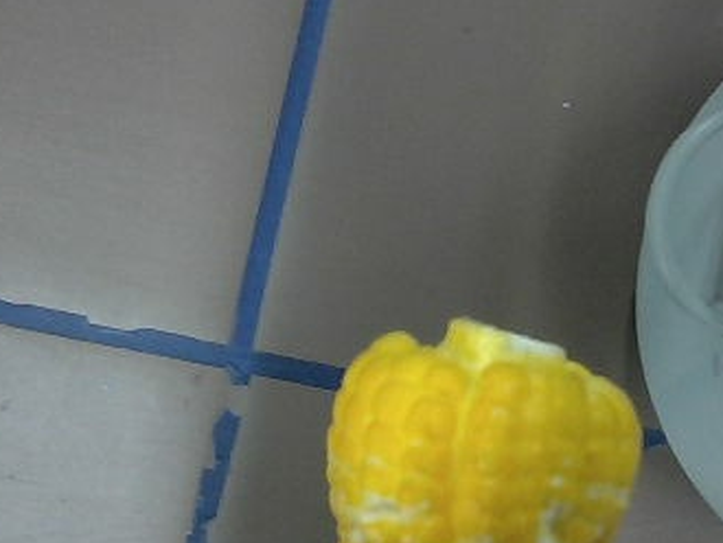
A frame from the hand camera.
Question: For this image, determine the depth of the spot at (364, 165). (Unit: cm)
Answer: Approx. 41.5 cm

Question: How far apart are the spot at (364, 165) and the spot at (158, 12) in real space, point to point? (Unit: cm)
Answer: Approx. 10.2 cm

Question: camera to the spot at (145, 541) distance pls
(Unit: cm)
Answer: Approx. 41.7 cm

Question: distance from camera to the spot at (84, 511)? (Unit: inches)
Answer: Approx. 16.3 in

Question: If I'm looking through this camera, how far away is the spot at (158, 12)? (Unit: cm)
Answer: Approx. 40.6 cm

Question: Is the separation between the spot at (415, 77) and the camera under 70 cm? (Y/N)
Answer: Y

